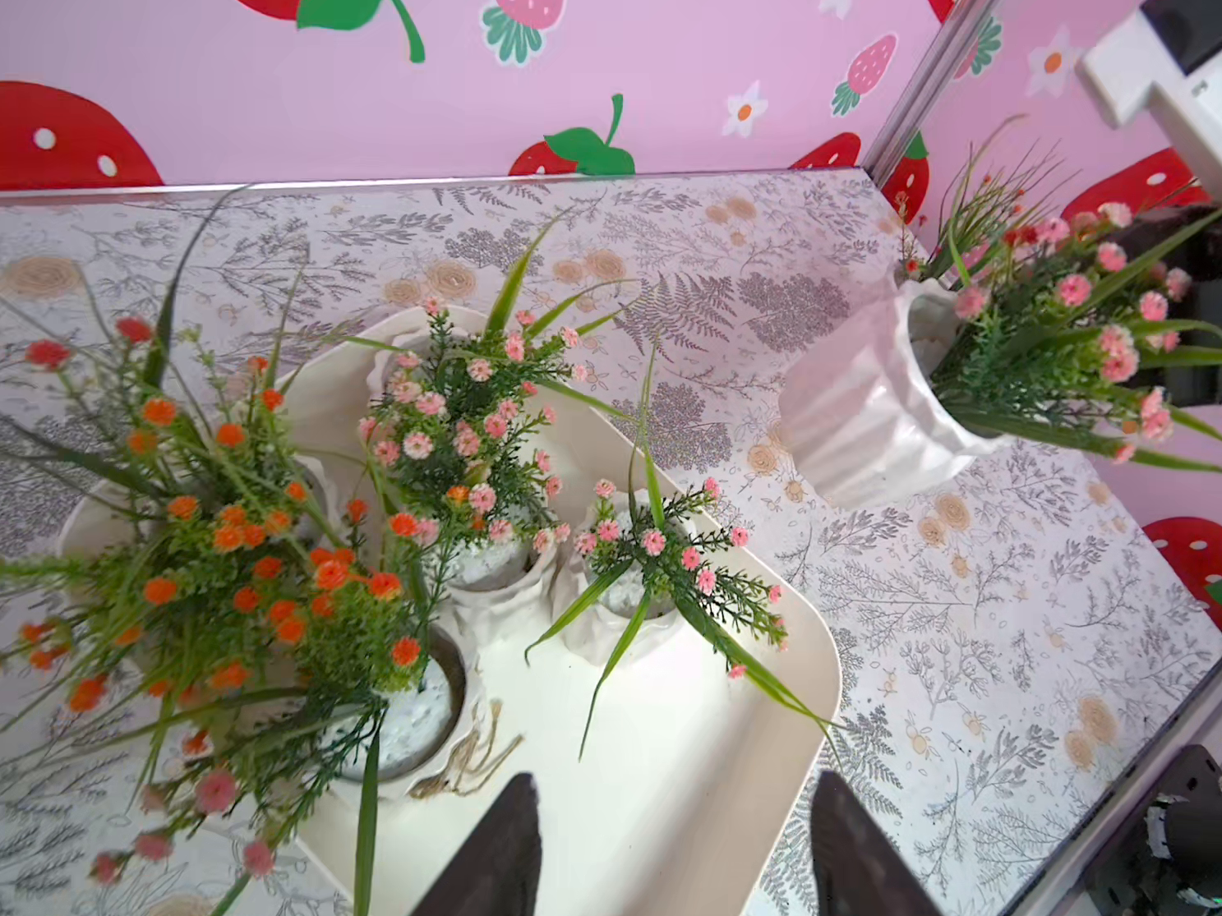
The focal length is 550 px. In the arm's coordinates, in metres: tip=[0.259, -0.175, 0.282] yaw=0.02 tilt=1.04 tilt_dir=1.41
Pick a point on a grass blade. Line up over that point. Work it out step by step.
Grass blade: at (628, 637)
Where the gripper would land: (546, 821)
Gap right in the picture ≈ 0.018 m
Gap up in the picture ≈ 0.068 m
Picture right, in the arm's axes = (cos(yaw), sin(yaw)) = (cos(0.02), sin(0.02)) = (1.000, 0.020)
Picture up, in the arm's axes = (-sin(yaw), cos(yaw)) = (-0.020, 1.000)
Move = gap right · picture right + gap up · picture up = 0.018 · (1.000, 0.020) + 0.068 · (-0.020, 1.000) = (0.017, 0.068) m
New position = tip + move = (0.259, -0.175) + (0.017, 0.068) = (0.276, -0.107) m
Distance to move = √(0.017² + 0.068²) = 0.070 m
Lined up before the move (within 0.02 m)? 0.070 ≥ 0.02, so no
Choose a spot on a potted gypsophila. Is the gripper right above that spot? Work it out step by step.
Potted gypsophila: at (222, 572)
Where the gripper would land: (546, 821)
Gap right in the picture ≈ -0.143 m
Gap up in the picture ≈ 0.076 m
Picture right, in the arm's axes = (cos(yaw), sin(yaw)) = (cos(0.02), sin(0.02)) = (1.000, 0.020)
Picture up, in the arm's axes = (-sin(yaw), cos(yaw)) = (-0.020, 1.000)
Move = gap right · picture right + gap up · picture up = -0.143 · (1.000, 0.020) + 0.076 · (-0.020, 1.000) = (-0.145, 0.073) m
New position = tip + move = (0.259, -0.175) + (-0.145, 0.073) = (0.114, -0.102) m
Distance to move = √((-0.145)² + 0.073²) = 0.162 m
Lined up (within 0.02 m)? 0.162 ≥ 0.02, so no
